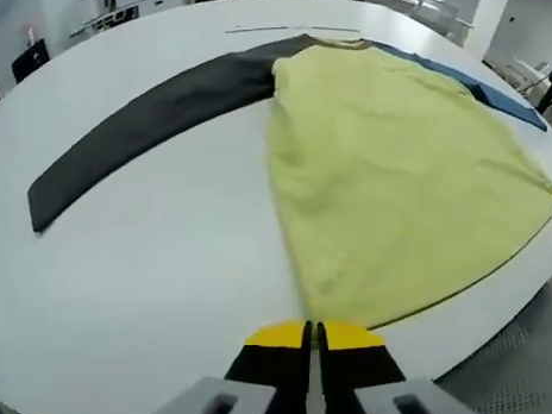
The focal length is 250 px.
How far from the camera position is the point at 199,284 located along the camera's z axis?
0.14 meters

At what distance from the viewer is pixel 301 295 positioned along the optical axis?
0.14 m

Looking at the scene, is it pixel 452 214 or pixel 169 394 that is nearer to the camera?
pixel 169 394

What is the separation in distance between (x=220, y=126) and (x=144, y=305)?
16.6 cm

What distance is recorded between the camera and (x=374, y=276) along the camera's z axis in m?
0.14

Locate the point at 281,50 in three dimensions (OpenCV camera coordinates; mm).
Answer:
(0, -228, 317)

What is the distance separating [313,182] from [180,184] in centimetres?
10.2

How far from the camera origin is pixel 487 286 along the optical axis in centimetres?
12.7

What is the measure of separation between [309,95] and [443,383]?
0.27 meters

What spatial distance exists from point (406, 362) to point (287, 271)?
8.9cm

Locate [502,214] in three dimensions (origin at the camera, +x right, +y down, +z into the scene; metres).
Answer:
(0.206, 0.005, 0.161)

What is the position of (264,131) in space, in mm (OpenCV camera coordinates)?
(-11, -67, 218)

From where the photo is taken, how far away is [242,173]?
7.49 inches

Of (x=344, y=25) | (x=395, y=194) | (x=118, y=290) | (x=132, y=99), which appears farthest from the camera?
(x=344, y=25)

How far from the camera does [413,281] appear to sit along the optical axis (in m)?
0.13

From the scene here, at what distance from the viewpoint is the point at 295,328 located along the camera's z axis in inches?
4.08

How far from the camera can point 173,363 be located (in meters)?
0.11

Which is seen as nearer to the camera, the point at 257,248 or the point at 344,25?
the point at 257,248

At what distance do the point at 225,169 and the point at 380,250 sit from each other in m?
0.13

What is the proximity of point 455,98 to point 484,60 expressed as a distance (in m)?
5.01

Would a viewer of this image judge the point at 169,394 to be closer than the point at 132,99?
Yes

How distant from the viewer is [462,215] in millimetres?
159

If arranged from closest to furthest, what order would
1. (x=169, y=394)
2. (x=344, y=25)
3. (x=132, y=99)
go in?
1. (x=169, y=394)
2. (x=132, y=99)
3. (x=344, y=25)
